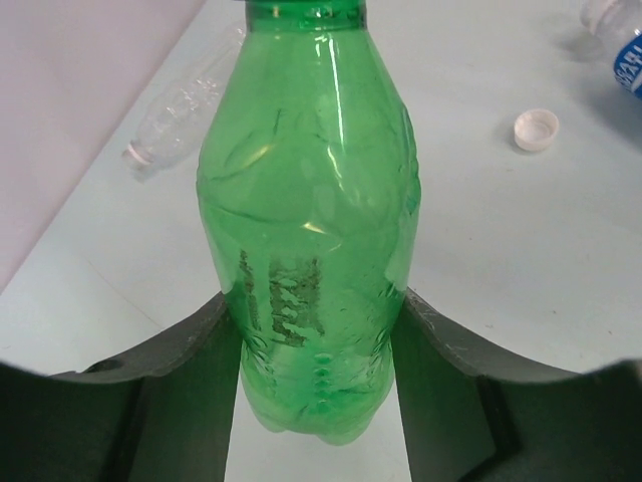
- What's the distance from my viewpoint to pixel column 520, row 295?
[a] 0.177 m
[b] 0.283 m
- [b] 0.283 m
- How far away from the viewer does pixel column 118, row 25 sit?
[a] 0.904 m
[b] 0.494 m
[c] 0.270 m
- [b] 0.494 m
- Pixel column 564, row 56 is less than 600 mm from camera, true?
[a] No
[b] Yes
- [b] Yes
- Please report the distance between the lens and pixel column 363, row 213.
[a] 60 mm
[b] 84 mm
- [b] 84 mm
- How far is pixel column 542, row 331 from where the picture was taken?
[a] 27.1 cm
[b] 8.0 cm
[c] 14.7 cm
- [a] 27.1 cm
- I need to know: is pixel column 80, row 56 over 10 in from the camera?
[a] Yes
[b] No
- [a] Yes
